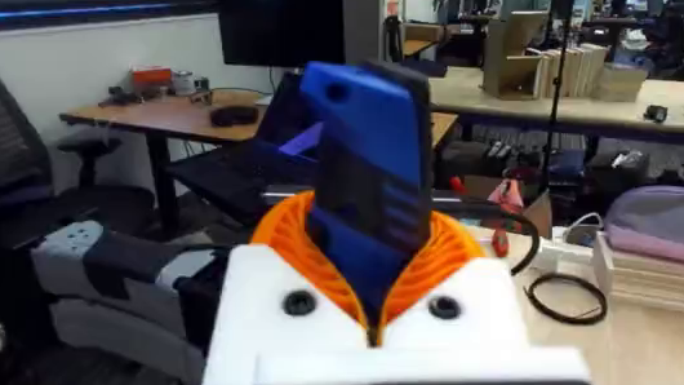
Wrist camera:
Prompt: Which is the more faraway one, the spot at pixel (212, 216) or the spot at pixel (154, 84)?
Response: the spot at pixel (212, 216)

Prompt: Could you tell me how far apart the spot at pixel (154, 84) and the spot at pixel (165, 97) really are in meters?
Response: 0.09 m

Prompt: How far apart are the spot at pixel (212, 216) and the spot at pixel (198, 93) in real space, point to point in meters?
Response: 0.69 m

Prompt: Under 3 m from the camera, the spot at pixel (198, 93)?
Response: yep

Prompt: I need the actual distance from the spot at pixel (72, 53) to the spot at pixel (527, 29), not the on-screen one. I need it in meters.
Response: 1.92 m

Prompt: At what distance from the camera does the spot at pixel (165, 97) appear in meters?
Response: 2.10 m

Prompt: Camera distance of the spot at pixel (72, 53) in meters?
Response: 1.96 m

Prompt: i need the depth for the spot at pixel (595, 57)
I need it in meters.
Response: 2.03 m

